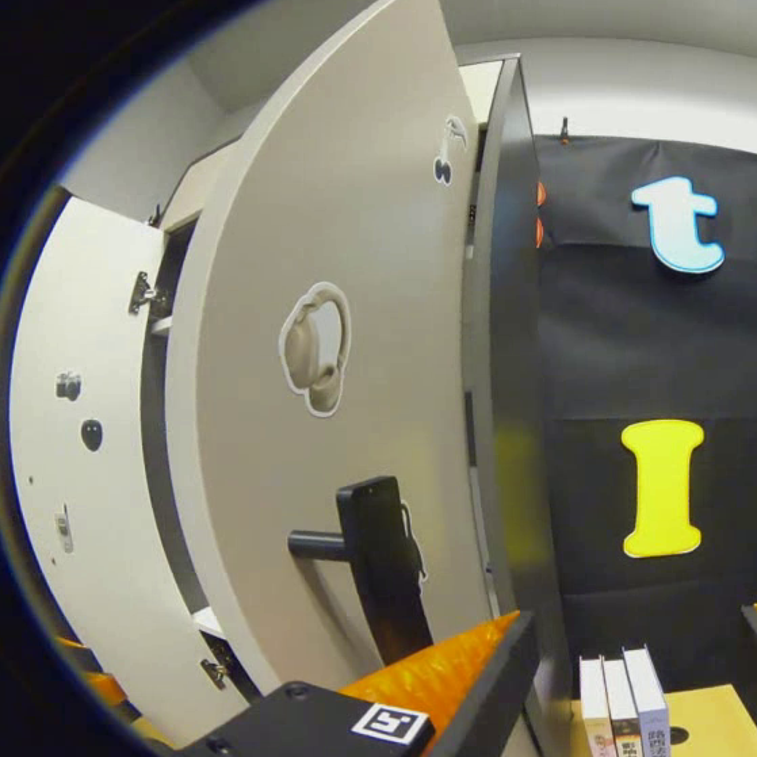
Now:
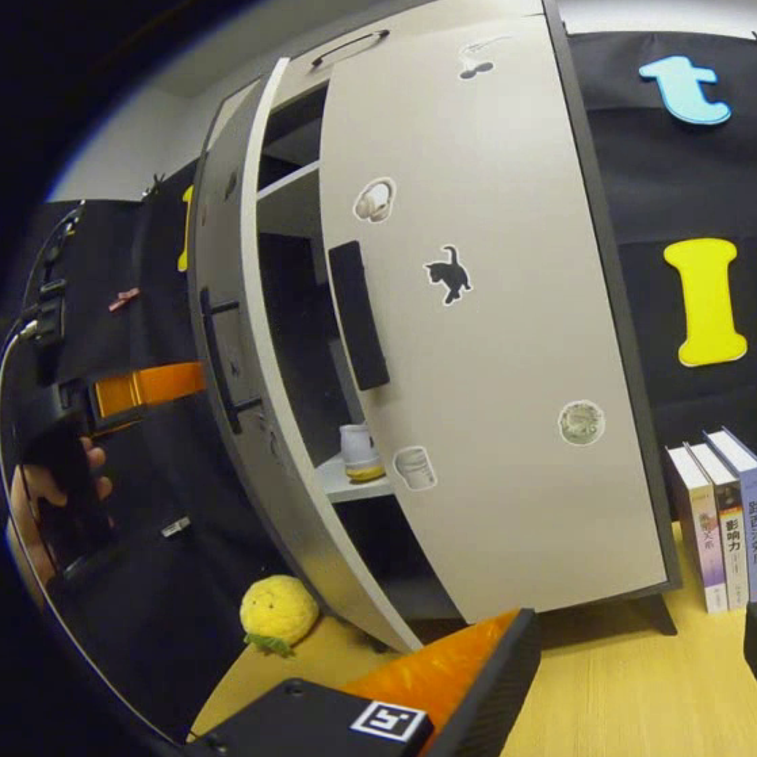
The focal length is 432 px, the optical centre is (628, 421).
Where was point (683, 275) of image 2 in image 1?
[639, 461]
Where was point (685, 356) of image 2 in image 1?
[631, 547]
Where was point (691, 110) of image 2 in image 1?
[679, 253]
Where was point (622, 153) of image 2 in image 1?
[597, 306]
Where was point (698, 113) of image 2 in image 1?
[686, 256]
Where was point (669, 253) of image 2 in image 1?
[627, 435]
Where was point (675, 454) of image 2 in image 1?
[585, 665]
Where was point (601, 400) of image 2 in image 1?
hidden
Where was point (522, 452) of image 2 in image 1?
hidden
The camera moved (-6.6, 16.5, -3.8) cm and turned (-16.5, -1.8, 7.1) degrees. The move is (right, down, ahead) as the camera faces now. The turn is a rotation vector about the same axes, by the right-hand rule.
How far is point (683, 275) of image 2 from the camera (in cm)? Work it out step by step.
In image 1: (639, 461)
Lens distortion: too large to triangulate
Depth ≈ 75.7 cm
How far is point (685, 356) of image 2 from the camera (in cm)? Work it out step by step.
In image 1: (631, 547)
Lens distortion: too large to triangulate
Depth ≈ 79.9 cm
